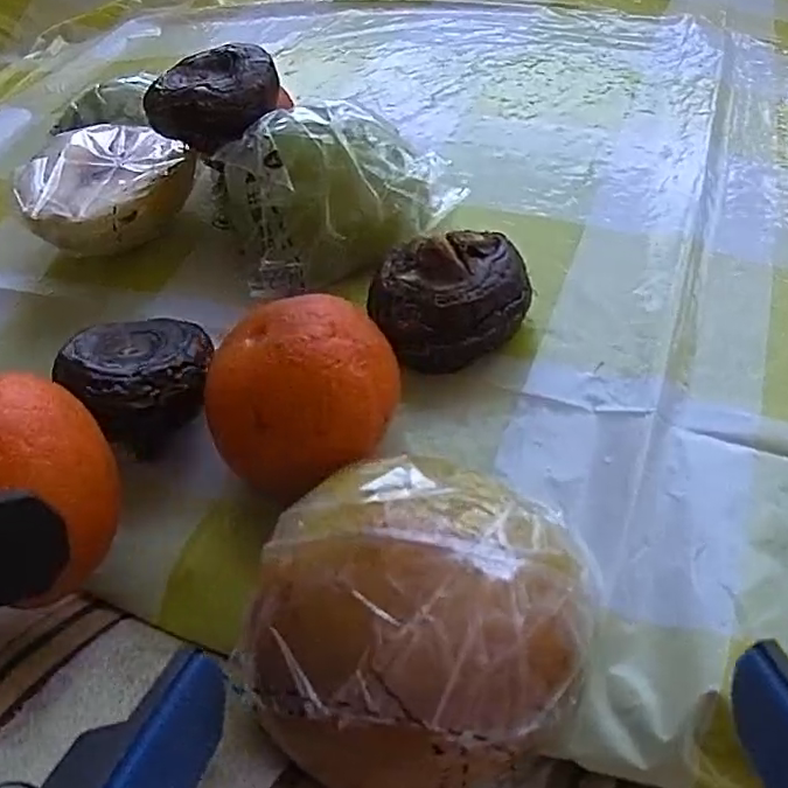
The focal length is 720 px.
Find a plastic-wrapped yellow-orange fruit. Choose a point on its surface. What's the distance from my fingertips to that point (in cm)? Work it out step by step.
Where the fingertips would meet: pixel (487, 662), depth ≈ 12.9 cm
Plastic-wrapped yellow-orange fruit: pixel (413, 629), depth ≈ 10.2 cm
Forward = object depth - fingertip depth = 10.2 - 12.9 = -2.7 cm
Right of the fingertips ≈ -1.1 cm
Down from the fingertips ≈ -1.3 cm
Total distance = √(forward² + right² + down²) = √((-2.7)² + (-1.1)² + (-1.3)²) = 3.2 cm
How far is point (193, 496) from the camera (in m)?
0.152
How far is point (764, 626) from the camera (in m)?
0.128
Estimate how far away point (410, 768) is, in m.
0.103
